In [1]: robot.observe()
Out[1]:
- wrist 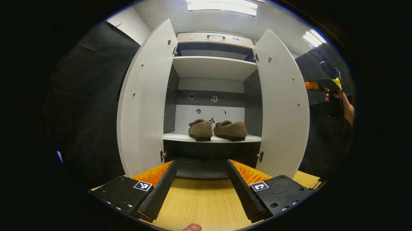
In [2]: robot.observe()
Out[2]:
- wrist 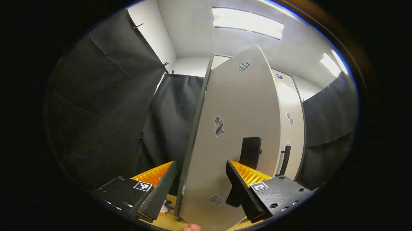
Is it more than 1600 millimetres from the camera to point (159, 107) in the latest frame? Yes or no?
No.
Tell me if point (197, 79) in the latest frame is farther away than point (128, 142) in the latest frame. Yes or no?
Yes.
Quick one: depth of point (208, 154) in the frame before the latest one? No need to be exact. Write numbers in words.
Seven hundred millimetres.
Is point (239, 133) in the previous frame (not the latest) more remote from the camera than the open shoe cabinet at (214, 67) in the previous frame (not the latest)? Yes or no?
No.
